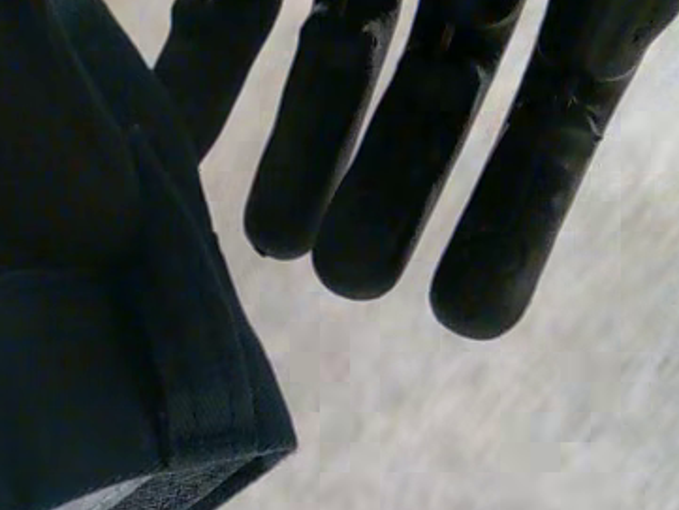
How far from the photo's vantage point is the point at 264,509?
62.9 cm

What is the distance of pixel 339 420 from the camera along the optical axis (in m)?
0.63

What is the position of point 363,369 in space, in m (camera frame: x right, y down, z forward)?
(0.020, 0.098, 0.633)

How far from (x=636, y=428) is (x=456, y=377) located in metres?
0.14

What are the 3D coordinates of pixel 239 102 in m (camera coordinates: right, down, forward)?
(-0.094, -0.141, 0.697)

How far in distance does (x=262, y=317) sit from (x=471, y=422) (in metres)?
0.20

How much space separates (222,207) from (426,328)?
215 millimetres

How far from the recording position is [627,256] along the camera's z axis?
60.7 cm

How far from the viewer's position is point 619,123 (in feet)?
2.05

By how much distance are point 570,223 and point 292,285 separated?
9.22 inches

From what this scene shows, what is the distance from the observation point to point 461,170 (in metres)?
0.65

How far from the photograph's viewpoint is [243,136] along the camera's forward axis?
0.69 meters

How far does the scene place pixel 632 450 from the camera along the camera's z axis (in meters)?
0.58

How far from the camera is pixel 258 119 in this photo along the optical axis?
2.264ft

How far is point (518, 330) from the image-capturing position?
61.4cm

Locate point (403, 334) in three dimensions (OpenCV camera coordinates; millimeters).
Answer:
(53, 67, 632)

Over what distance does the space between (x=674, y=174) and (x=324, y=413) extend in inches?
13.19
